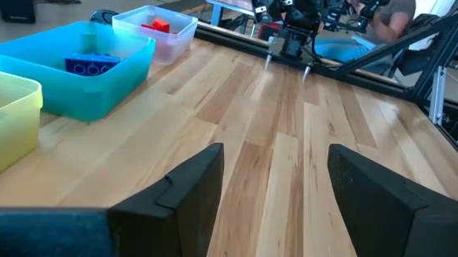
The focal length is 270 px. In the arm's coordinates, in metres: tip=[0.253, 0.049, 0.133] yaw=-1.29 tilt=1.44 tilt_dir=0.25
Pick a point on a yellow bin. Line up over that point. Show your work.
Yellow bin: pixel (11, 149)
Going straight down, the gripper lands: below the picture
Gap right in the picture ~ -0.209 m
Gap up in the picture ~ 0.107 m
Picture right, in the arm's axes = (cos(yaw), sin(yaw)) = (cos(-1.29), sin(-1.29)) = (0.277, -0.961)
Picture up, in the arm's axes = (-sin(yaw), cos(yaw)) = (0.961, 0.277)
Move = gap right * picture right + gap up * picture up = -0.209 * (0.277, -0.961) + 0.107 * (0.961, 0.277) = (0.045, 0.230) m
Goal = tip + move = (0.253, 0.049) + (0.045, 0.230) = (0.298, 0.279) m
Length of the move = sqrt(0.045**2 + 0.230**2) = 0.234 m
Lined up before moving (within 0.02 m)? 0.234 >= 0.02, so no
